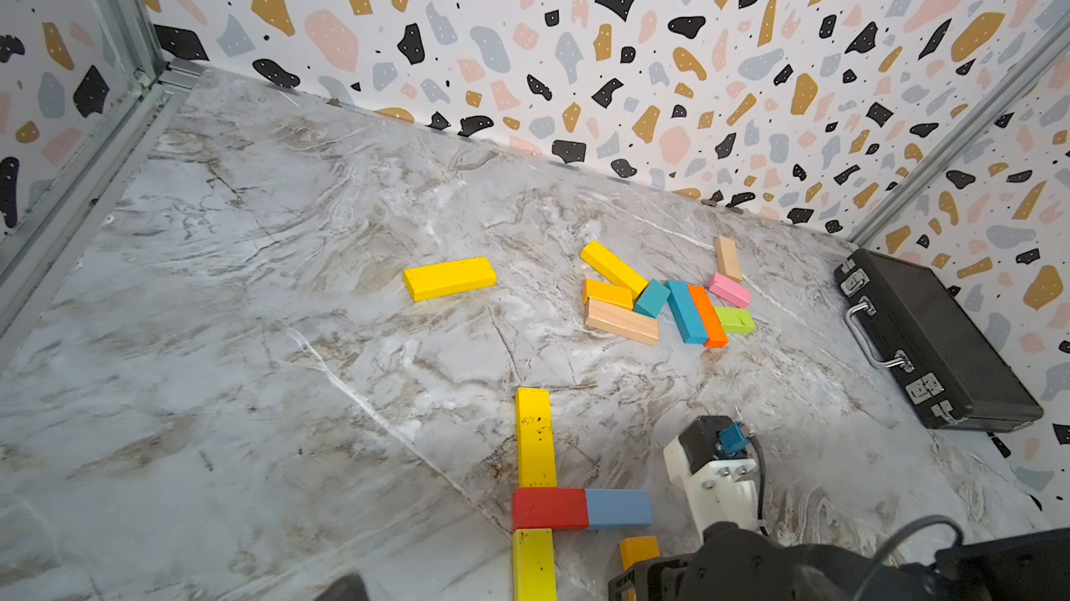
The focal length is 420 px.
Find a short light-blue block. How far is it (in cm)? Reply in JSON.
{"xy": [613, 507], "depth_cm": 36.1}
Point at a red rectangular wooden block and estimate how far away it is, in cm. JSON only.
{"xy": [545, 507], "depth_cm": 34.0}
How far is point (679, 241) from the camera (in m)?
0.650
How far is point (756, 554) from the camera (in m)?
0.156
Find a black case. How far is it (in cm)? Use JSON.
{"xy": [962, 389], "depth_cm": 57.5}
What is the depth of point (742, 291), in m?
0.614
